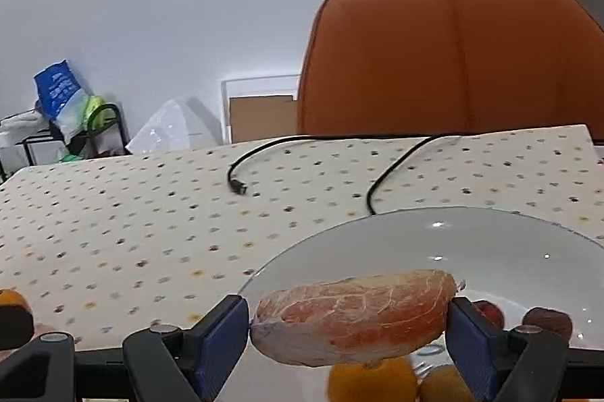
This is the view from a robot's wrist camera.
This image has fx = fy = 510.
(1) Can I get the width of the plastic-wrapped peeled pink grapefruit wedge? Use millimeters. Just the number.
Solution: 23
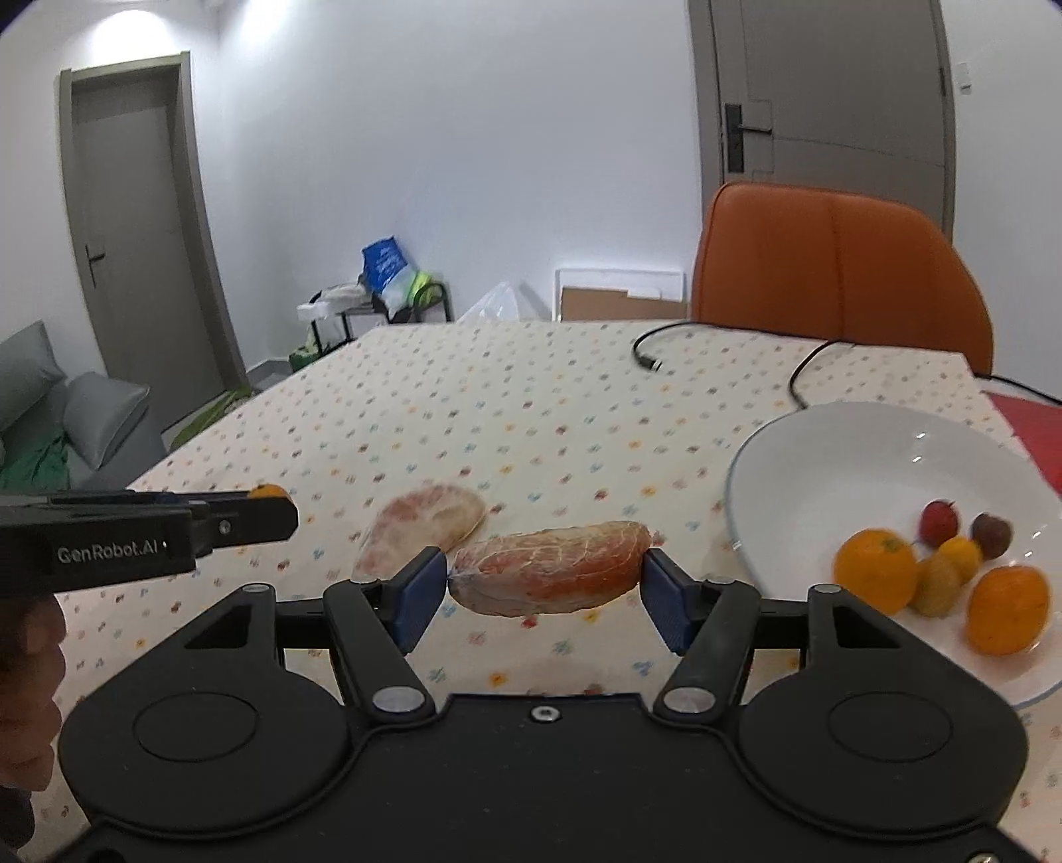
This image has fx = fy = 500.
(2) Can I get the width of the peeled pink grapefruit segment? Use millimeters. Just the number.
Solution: 22
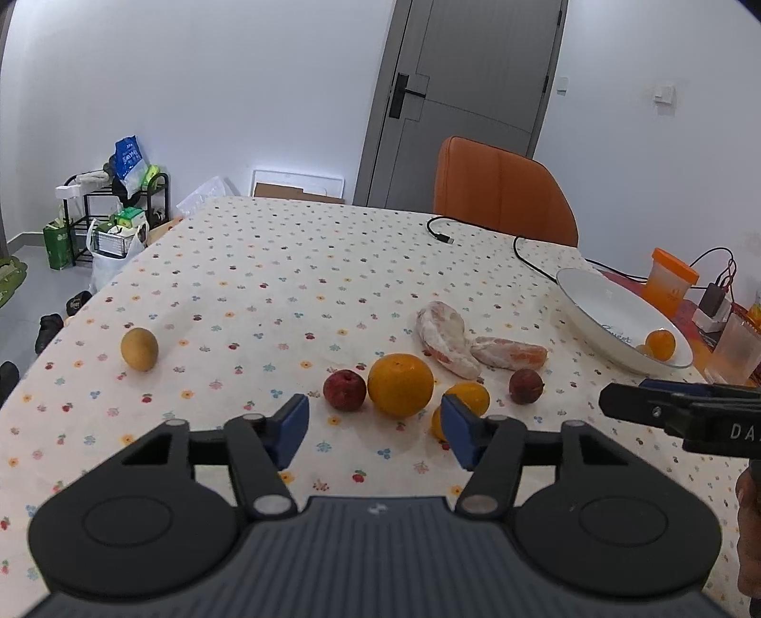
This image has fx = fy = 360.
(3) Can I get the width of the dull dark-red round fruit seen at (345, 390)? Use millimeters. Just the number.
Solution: 26
